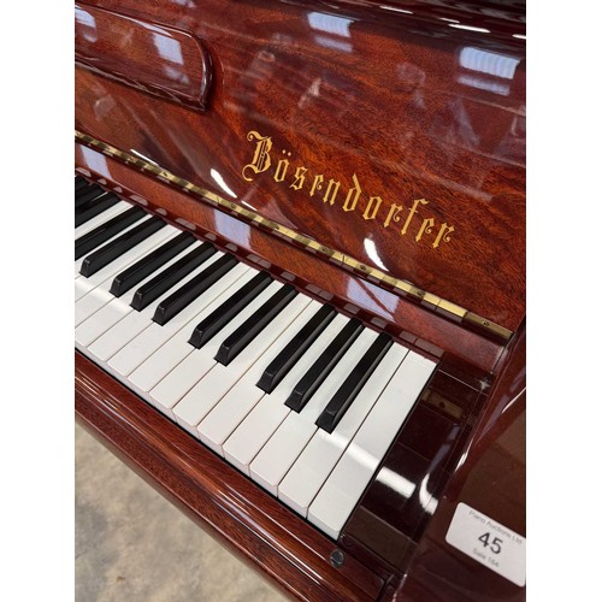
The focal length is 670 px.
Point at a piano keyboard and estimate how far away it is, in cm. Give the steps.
Position in the image: (241, 358)
Edges: (75, 235), (378, 459)
Span in pixels = √((378 - 75)² + (459 - 235)²) = 377 px
Real span ≈ 30.6 cm
Distance = focal length × real span / span in pixels = 670 × 30.6 / 377 = 54.4 cm
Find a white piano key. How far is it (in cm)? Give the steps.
Position in the image: (370, 446)
Edges: (319, 527), (423, 359)
Span in pixels = √((423 - 319)² + (527 - 359)²) = 198 px
Real span ≈ 14.5 cm
Distance = focal length × real span / span in pixels = 670 × 14.5 / 198 = 49.1 cm
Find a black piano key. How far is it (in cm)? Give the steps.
Position in the image: (353, 384)
Edges: (322, 428), (388, 335)
Span in pixels = √((388 - 322)² + (428 - 335)²) = 114 px
Real span ≈ 8.8 cm
Distance = focal length × real span / span in pixels = 670 × 8.8 / 114 = 51.7 cm
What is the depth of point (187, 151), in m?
0.61
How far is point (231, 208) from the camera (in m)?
0.60
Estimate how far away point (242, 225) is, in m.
0.60
